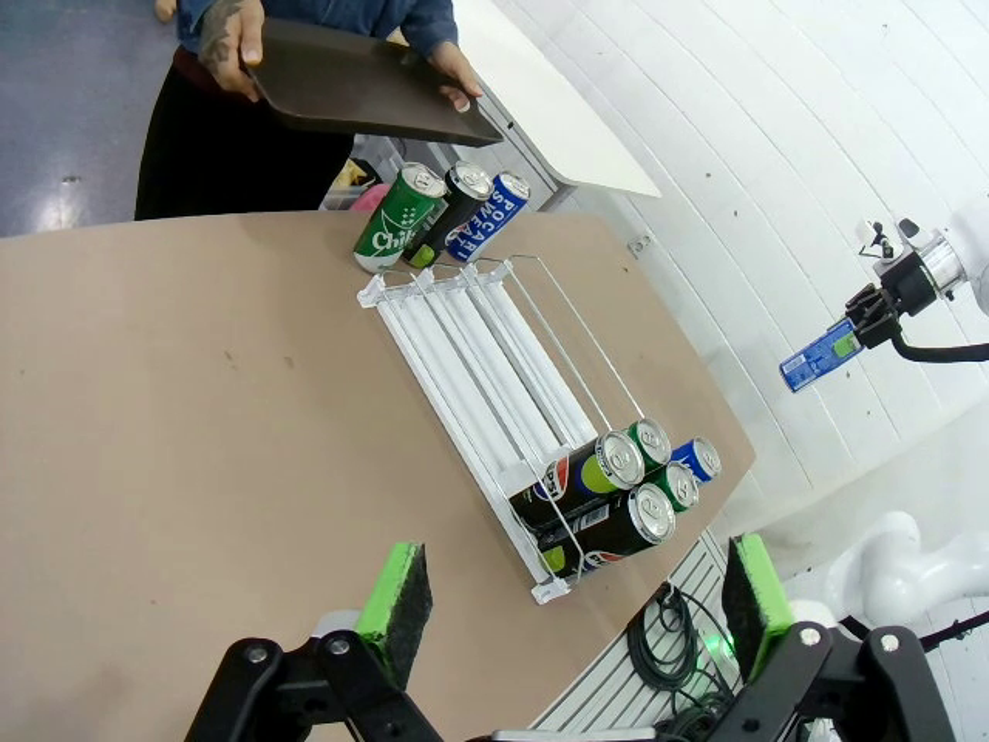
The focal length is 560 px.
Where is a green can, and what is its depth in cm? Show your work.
Position in the image: (646, 433)
Endpoints: (640, 419), (662, 465)
Span in the image = √((662 - 640)² + (465 - 419)²) = 51 px
Real span ≈ 5.1 cm
Depth = focal length · real span / span in the image = 560 · 5.1 / 51 = 56.0 cm
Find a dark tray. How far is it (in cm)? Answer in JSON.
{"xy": [356, 73], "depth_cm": 62.1}
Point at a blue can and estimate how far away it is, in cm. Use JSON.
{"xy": [699, 455], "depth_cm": 58.4}
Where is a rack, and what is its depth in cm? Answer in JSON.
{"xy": [506, 405], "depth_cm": 63.8}
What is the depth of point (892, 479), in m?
1.573
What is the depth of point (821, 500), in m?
1.793
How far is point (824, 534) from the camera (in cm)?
179.4
